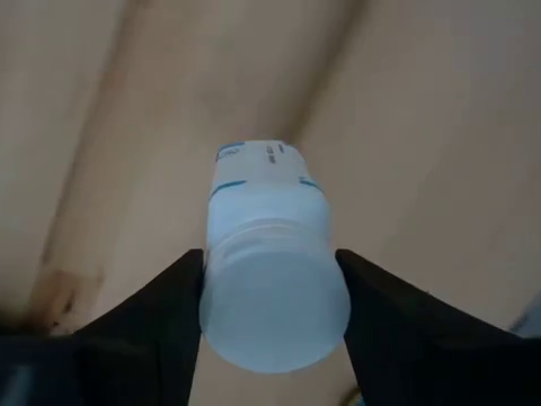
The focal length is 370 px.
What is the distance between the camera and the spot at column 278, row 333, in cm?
About 9.3 cm from the camera.
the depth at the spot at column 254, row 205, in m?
It's roughly 0.103 m from the lens.
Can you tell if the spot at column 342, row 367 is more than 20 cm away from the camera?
Yes.
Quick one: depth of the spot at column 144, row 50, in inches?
8.2 in, roughly.
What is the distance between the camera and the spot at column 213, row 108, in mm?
About 227 mm.
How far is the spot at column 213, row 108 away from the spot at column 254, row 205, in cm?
Approximately 14.1 cm.
